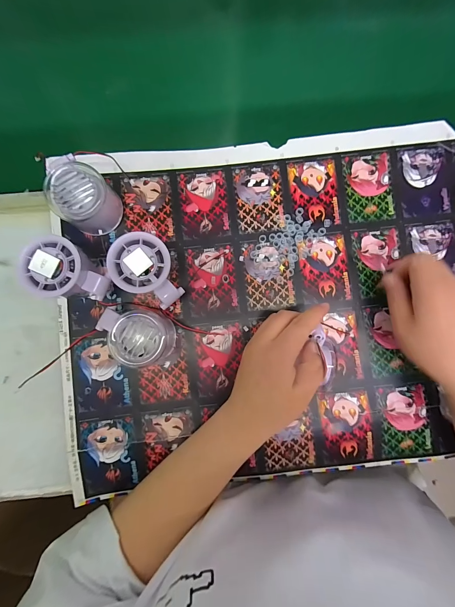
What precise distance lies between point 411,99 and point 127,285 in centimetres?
65.2

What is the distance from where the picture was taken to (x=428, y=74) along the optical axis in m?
0.487

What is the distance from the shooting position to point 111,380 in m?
0.302

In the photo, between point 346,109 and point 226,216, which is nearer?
point 226,216

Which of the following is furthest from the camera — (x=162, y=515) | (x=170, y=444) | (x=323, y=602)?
(x=170, y=444)

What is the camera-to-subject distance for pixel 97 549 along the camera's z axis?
0.235 meters

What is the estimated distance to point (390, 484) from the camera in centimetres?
30.4

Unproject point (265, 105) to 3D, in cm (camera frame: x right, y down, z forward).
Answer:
(9.4, -49.3, 65.4)

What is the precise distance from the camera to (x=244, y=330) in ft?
1.011

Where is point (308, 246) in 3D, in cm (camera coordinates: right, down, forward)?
(9.7, -6.8, 31.4)

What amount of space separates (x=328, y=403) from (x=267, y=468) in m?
0.101

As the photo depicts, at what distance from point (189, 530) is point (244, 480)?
8.1cm

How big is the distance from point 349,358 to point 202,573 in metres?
0.237

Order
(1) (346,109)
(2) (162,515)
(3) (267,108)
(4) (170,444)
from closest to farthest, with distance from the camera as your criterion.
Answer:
(2) (162,515), (4) (170,444), (1) (346,109), (3) (267,108)

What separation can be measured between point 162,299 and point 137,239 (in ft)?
0.213

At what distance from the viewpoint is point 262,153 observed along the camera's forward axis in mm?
319

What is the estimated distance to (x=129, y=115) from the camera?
610mm

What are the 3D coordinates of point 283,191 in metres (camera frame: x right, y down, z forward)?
(0.068, -0.135, 0.318)

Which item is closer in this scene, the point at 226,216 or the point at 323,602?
the point at 323,602

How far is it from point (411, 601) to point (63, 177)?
1.385 ft

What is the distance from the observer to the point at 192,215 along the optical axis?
0.315m

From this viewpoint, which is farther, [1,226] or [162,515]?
[1,226]

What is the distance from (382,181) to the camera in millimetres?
320
